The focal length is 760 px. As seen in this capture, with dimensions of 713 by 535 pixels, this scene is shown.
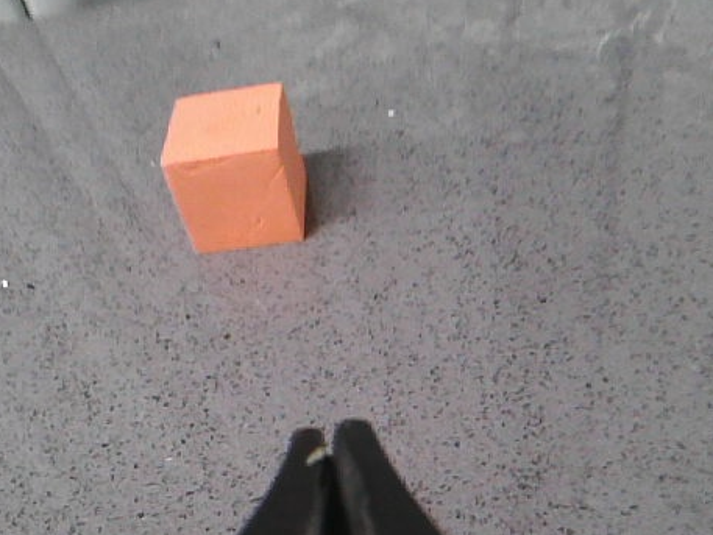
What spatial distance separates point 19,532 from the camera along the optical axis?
0.301 metres

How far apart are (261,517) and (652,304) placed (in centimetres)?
27.4

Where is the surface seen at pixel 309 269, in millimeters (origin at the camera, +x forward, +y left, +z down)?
(379, 23, 1)

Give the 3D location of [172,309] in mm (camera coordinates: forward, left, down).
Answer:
(376, 91, 21)

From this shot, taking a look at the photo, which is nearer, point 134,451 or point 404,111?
point 134,451

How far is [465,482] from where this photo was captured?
0.281 m

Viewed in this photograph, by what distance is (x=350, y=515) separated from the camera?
0.288 ft

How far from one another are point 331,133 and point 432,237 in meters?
0.117

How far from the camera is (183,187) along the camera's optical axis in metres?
0.362

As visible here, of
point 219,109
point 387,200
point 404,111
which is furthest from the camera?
point 404,111

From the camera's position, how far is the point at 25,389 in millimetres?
356

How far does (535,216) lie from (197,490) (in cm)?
20.3

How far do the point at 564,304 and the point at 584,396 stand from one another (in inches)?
1.89

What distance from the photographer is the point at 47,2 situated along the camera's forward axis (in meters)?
0.683

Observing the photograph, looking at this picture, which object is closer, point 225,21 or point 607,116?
point 607,116

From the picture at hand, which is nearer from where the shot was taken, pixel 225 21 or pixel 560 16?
pixel 560 16

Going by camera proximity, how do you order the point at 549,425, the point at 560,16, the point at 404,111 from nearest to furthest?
the point at 549,425 → the point at 404,111 → the point at 560,16

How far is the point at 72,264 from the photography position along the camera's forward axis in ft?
1.370

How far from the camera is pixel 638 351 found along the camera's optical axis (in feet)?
1.015

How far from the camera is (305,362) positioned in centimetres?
33.6

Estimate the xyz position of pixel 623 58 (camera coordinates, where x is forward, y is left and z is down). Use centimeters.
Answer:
(45.5, -15.6, -12.2)

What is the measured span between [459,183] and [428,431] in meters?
0.153

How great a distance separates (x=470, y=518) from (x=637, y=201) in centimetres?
18.1
